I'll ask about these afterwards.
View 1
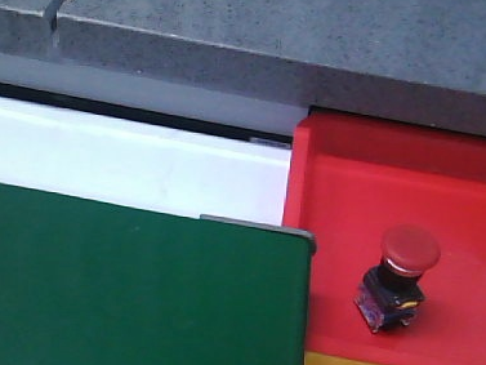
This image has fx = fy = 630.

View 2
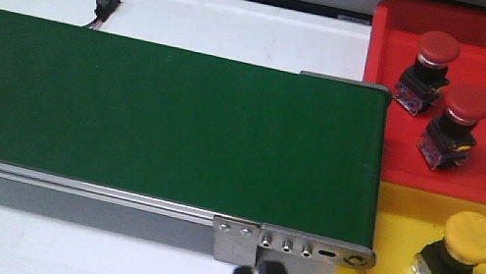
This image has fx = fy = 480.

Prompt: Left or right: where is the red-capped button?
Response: right

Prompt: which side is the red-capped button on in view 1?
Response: right

